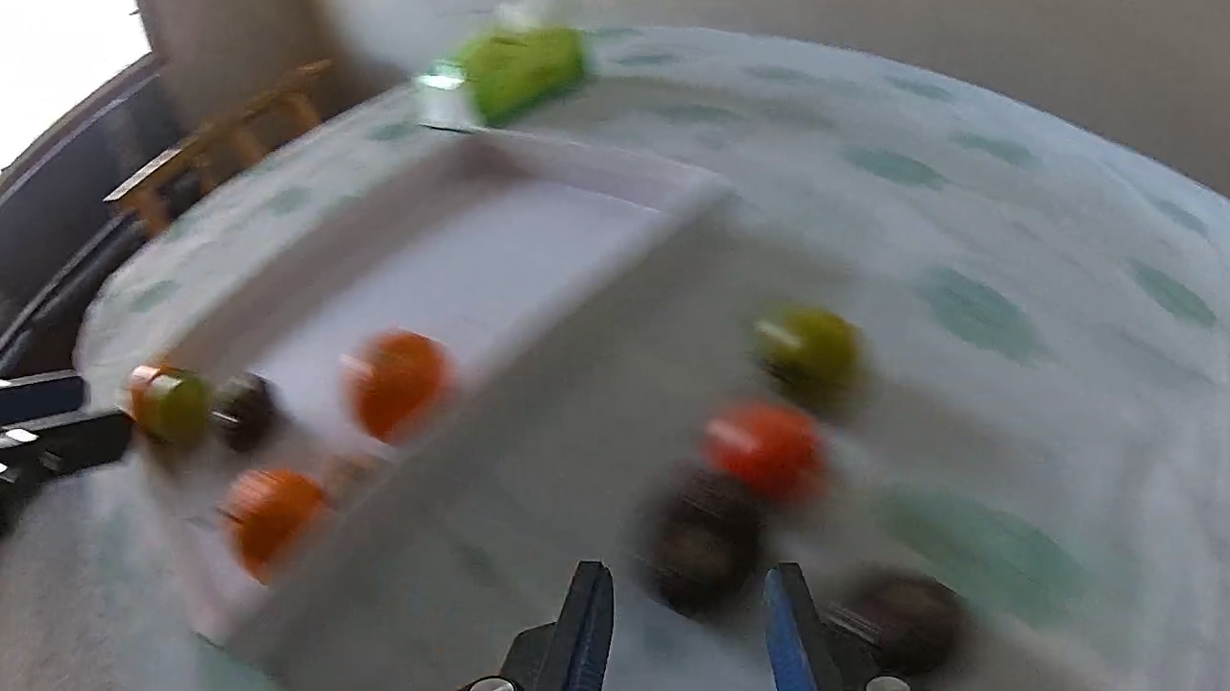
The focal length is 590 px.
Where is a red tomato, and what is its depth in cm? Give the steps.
Position in the image: (757, 441)
Opposite edges: (706, 431), (821, 464)
Span in the image = √((821 - 706)² + (464 - 431)²) = 120 px
Actual span ≈ 3.6 cm
Distance from the camera = focal length × actual span / span in the image = 590 × 3.6 / 120 = 17.7 cm
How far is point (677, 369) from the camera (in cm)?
22.5
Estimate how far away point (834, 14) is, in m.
0.651
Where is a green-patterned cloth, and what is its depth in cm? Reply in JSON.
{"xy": [1172, 455], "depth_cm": 17.7}
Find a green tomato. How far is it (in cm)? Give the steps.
Position in the image: (810, 351)
Opposite edges: (760, 357), (859, 357)
Span in the image = 859 - 760 = 99 px
Actual span ≈ 3.3 cm
Distance from the camera = focal length × actual span / span in the image = 590 × 3.3 / 99 = 19.7 cm
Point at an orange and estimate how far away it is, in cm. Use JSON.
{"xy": [394, 381], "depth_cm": 18.4}
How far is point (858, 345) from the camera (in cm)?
18.6
